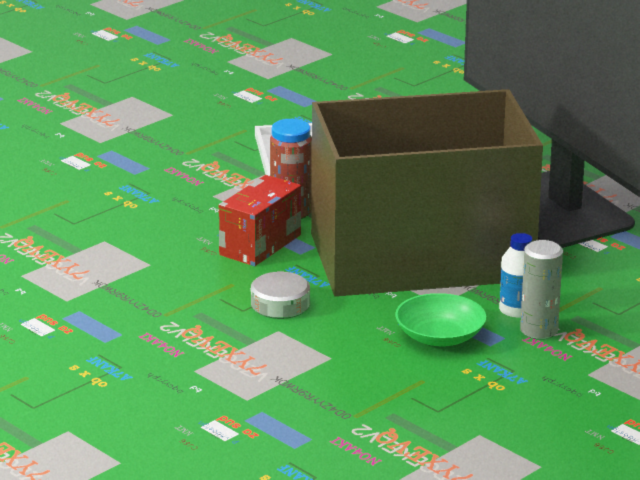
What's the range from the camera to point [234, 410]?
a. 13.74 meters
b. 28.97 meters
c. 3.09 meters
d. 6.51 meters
c
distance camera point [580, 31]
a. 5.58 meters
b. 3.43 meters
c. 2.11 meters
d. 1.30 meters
b
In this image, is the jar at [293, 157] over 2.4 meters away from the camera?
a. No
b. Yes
b
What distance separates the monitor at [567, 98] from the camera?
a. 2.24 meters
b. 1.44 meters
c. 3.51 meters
c
